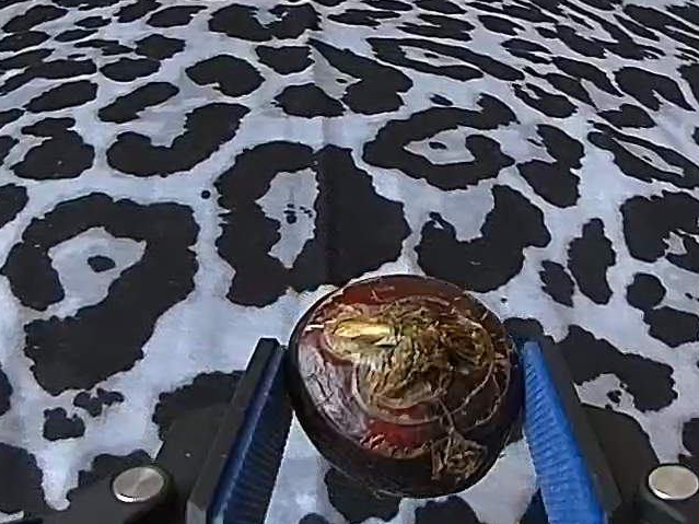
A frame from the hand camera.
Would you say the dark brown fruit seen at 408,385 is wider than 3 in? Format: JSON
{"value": false}
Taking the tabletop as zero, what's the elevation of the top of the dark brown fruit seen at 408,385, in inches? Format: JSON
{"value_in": 3.0}
